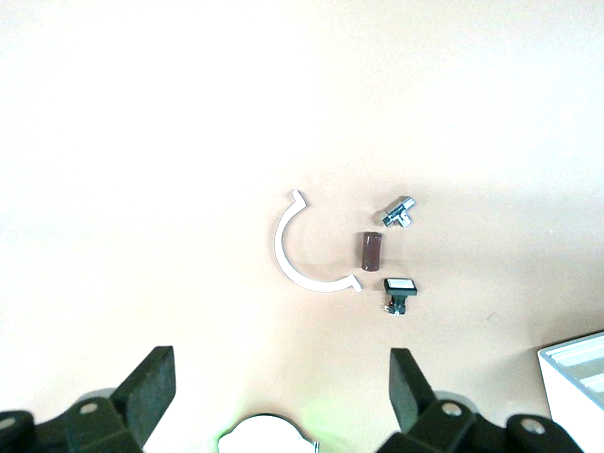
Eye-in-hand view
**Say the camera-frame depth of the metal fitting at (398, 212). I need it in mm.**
585

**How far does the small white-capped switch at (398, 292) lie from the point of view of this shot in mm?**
603

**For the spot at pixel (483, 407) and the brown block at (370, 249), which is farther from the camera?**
spot at pixel (483, 407)

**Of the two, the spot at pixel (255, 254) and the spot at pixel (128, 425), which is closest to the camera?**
spot at pixel (128, 425)

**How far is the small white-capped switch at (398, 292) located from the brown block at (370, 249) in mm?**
86

